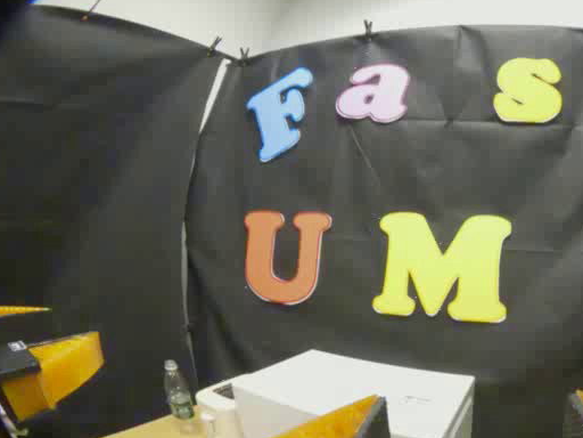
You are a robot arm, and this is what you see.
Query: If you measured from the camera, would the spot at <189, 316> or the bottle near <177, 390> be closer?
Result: The bottle near <177, 390>.
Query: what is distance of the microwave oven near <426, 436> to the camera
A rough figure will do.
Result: The microwave oven near <426, 436> sits about 414 mm away.
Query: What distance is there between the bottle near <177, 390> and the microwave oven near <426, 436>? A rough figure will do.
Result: Estimated: 700 mm.
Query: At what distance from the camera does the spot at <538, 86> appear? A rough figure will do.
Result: About 796 mm.
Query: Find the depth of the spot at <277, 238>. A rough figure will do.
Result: Depth: 1182 mm.
